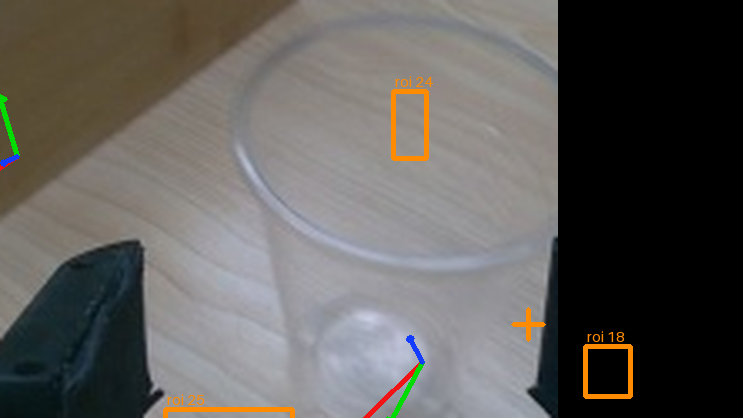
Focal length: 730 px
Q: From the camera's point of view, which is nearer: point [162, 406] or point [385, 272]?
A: point [385, 272]
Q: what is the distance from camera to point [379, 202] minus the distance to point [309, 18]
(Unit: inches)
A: -5.5
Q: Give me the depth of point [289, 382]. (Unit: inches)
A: 8.2
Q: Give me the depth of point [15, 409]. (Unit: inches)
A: 2.6
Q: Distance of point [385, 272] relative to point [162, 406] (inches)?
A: 4.0
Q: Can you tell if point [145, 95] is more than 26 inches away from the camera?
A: no
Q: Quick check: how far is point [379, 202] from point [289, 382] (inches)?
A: 2.4
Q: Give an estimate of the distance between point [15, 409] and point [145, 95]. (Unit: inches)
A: 8.7
